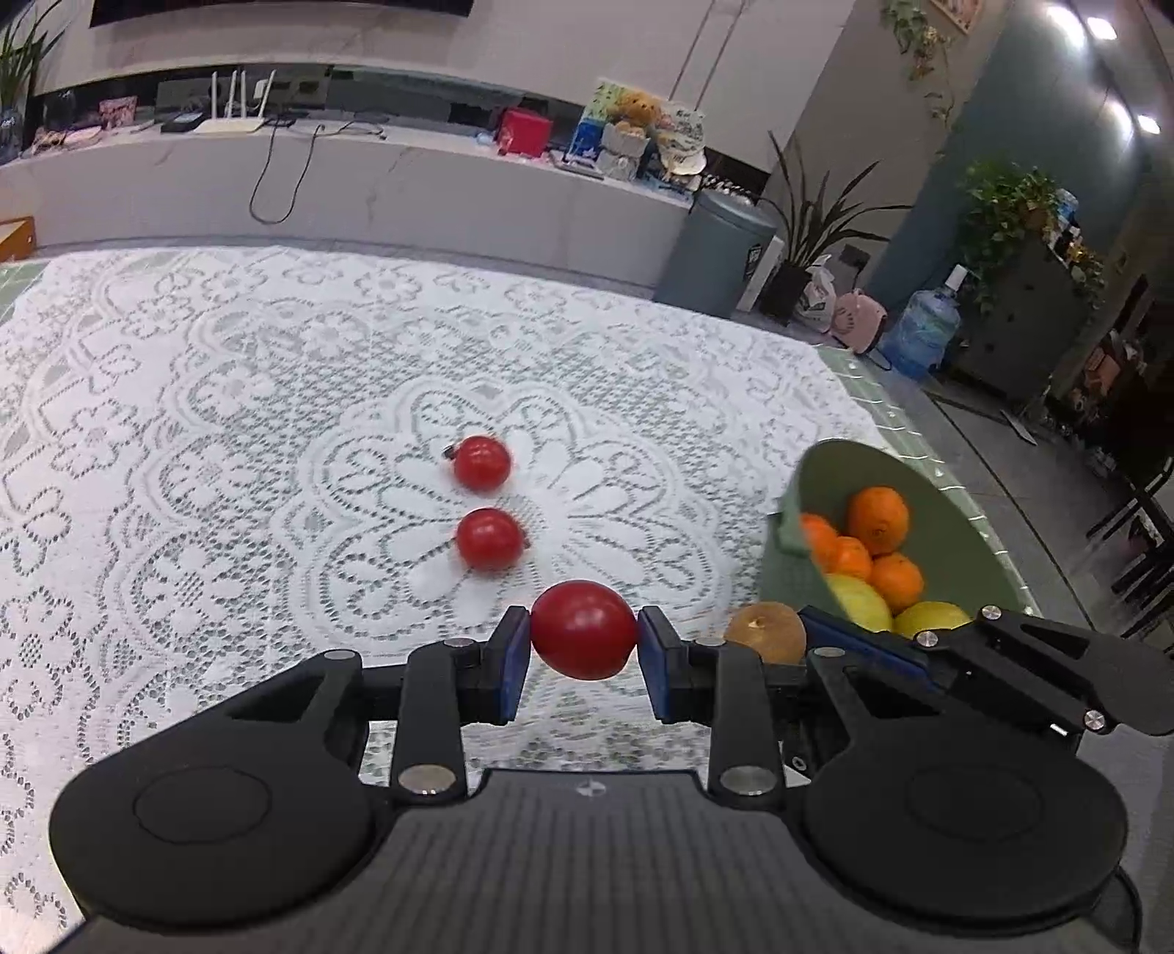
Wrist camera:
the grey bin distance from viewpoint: 54.6 inches
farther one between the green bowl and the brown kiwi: the green bowl
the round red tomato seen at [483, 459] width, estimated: 1.2 inches
